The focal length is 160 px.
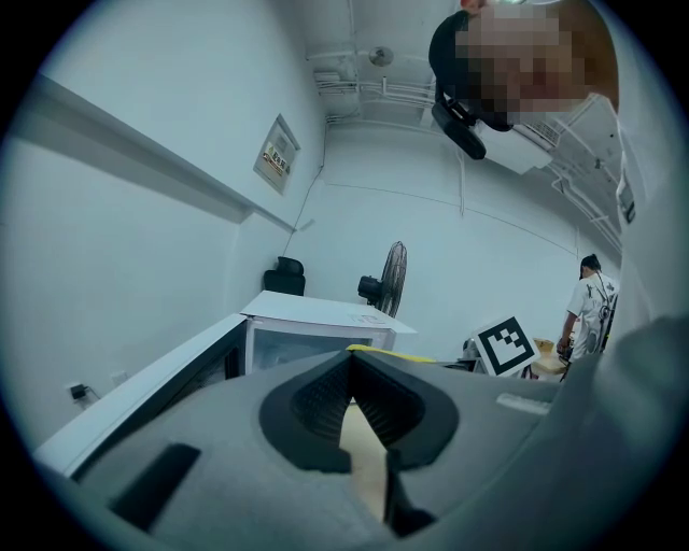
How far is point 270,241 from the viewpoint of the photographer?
136.6 centimetres

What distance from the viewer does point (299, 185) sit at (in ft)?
4.984

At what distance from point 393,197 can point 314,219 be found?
917mm

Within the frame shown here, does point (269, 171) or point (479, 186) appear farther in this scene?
point (479, 186)

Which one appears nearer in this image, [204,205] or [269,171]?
[204,205]

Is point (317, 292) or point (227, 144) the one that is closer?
point (227, 144)

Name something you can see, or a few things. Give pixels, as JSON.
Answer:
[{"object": "person", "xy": [590, 313]}]

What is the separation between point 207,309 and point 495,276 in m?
2.790

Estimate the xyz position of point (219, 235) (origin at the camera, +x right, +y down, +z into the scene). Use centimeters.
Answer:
(-87.9, -25.0, 92.0)

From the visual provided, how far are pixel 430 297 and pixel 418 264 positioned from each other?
379 mm

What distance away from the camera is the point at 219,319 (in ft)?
3.351

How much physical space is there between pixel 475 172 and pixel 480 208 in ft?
1.630

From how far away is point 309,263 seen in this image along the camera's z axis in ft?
5.778

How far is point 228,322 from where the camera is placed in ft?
0.765

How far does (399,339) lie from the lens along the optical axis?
379 millimetres

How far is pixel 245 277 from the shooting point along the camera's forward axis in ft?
3.815

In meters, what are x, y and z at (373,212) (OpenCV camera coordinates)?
(0.271, -0.651, 1.706)

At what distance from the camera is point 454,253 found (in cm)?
158.8
